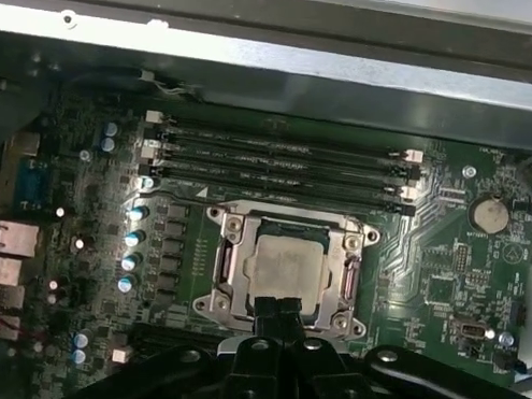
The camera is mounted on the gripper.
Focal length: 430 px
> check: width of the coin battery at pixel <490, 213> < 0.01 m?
no
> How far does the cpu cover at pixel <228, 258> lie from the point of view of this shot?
24.8 cm or so.
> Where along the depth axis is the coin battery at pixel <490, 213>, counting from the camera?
Its depth is about 24.6 cm.
